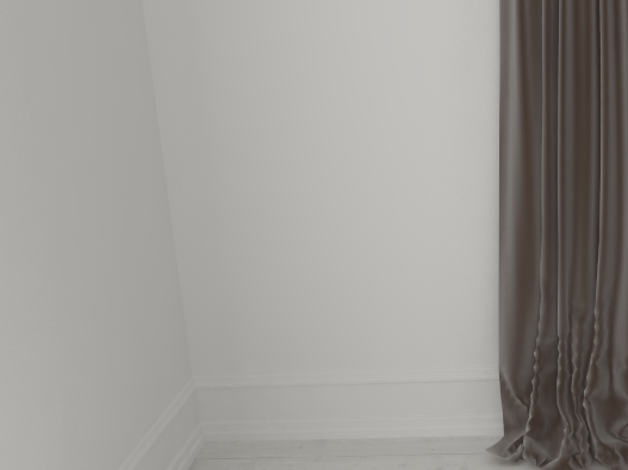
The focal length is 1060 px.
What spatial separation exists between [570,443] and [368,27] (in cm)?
127

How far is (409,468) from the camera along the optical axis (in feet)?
9.69

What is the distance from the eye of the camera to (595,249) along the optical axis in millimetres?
2842

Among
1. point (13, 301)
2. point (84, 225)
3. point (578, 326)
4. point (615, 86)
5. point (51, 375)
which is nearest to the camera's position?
point (13, 301)

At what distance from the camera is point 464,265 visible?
9.92ft

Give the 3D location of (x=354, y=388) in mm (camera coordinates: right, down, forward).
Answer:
(122, 463, 3169)

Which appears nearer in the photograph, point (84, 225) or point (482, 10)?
point (84, 225)

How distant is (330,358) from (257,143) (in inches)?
26.6

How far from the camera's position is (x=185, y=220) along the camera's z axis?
3145mm

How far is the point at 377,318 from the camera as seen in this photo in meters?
3.11

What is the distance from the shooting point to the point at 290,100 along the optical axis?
9.85 ft

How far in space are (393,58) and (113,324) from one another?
1038 mm

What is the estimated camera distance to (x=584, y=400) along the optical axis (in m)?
2.88

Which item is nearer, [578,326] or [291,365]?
[578,326]

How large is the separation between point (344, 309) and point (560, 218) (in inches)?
27.9

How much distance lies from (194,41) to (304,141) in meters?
0.41

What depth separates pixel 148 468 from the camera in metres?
2.84

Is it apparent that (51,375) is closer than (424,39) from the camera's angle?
Yes

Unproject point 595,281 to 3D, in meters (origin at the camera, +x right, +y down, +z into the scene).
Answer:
(0.78, 0.13, 2.86)

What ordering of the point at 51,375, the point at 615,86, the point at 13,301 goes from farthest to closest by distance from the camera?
1. the point at 615,86
2. the point at 51,375
3. the point at 13,301

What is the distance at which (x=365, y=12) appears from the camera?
291 cm

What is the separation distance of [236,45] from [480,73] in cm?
68

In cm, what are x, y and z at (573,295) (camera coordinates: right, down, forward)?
(72, 17, 288)
